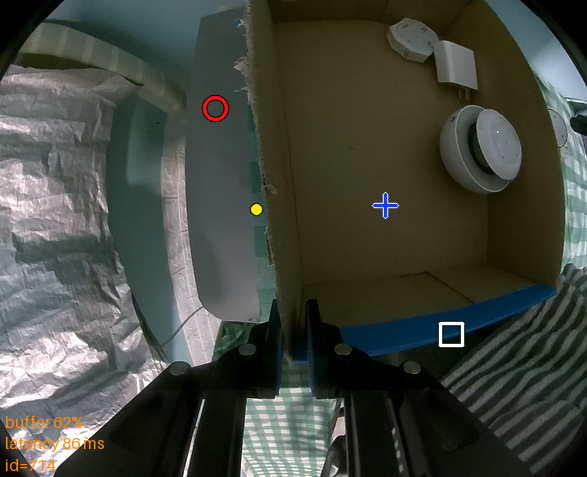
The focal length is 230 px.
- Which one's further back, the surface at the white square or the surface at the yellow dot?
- The surface at the yellow dot
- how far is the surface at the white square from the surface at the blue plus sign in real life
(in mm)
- 123 millimetres
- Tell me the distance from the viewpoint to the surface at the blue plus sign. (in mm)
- 182 millimetres
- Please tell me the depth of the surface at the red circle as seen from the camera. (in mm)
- 186 millimetres
